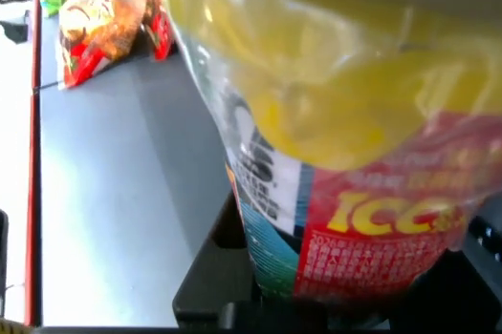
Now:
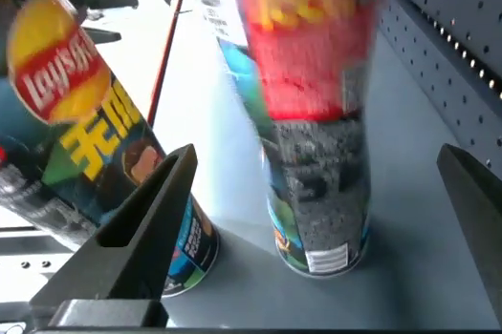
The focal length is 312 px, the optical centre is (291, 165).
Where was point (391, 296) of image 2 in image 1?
out of view
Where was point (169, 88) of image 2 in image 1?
[51, 195]
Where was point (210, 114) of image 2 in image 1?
[114, 221]
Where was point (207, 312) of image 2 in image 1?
out of view
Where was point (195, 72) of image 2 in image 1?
[81, 166]
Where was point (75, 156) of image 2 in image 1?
out of view
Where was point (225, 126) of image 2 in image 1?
[135, 233]
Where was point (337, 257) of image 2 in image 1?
out of view
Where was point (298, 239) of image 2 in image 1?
out of view
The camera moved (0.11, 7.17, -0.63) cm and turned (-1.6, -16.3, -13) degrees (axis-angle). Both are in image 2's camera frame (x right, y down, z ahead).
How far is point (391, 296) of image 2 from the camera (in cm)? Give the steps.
In image 1: out of view, so can't triangulate
Depth by eye ≈ 19.8 cm
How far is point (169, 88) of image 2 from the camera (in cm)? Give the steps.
In image 1: (51, 195)
Lens distortion: small
Corrected for the turn = (51, 195) rotated by (1.6, 16.3, 13) degrees = (169, 145)
Parallax in y = 145 - 88 = 57 px
Pixels from centre = 145 - 165 = -20 px
Depth = (focal length * move down - pixels from centre * move ahead) / parallax = (312 * 7.17 - (-20) * (-0.63)) / 57 = (2237.04 - 12.6) / 57 = 2224.44 / 57 = 39.0 cm
